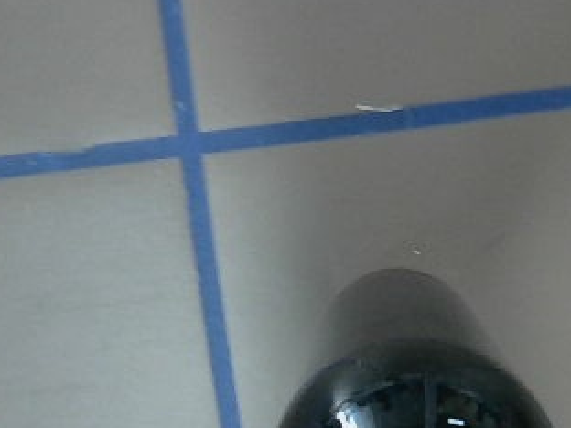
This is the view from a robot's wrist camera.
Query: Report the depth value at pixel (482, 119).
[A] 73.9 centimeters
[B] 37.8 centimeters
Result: B
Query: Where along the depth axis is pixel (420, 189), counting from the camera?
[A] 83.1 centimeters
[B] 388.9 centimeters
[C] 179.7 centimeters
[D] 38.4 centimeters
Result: D
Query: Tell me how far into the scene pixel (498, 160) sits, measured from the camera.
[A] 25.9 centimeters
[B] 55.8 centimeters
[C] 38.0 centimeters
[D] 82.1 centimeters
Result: C
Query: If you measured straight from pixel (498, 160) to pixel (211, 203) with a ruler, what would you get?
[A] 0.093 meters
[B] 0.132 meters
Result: B
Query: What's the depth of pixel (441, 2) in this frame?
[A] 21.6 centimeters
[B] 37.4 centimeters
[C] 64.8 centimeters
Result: B
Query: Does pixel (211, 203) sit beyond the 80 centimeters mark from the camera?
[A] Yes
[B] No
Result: B
